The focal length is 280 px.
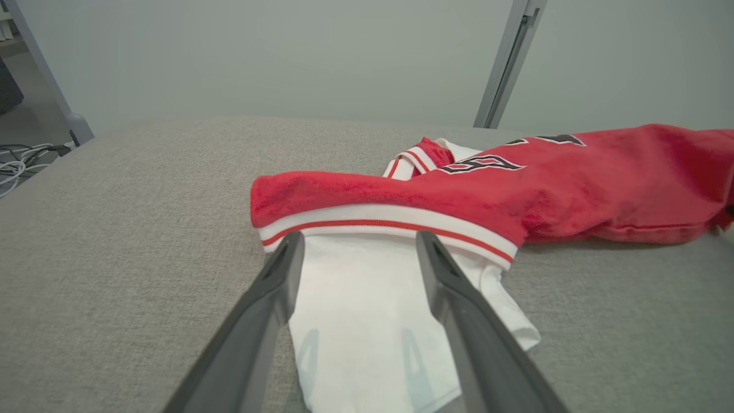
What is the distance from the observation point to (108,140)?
31.2cm

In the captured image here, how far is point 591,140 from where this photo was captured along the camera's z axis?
228 millimetres

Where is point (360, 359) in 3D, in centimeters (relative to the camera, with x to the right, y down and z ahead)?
(-0.2, 6.8, 13.6)

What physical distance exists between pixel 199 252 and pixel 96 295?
5.8 cm

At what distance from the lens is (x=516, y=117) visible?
671 millimetres

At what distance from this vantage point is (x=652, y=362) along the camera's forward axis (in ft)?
0.470

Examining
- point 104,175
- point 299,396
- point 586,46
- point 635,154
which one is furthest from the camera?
point 586,46

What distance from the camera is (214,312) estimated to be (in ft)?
0.499

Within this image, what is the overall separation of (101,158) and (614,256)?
461 mm

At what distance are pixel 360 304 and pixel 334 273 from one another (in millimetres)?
24

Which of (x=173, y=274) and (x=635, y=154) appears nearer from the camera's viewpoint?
(x=173, y=274)

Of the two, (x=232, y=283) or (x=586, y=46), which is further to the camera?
(x=586, y=46)

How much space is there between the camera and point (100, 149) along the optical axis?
0.963 ft

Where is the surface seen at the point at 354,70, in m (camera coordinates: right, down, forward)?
(-0.022, -0.312, 0.587)

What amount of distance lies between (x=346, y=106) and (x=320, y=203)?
53.2 cm

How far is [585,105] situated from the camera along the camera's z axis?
652 mm

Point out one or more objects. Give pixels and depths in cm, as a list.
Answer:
- white sleeve [367,309]: 15.4 cm

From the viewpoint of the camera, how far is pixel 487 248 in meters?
0.163
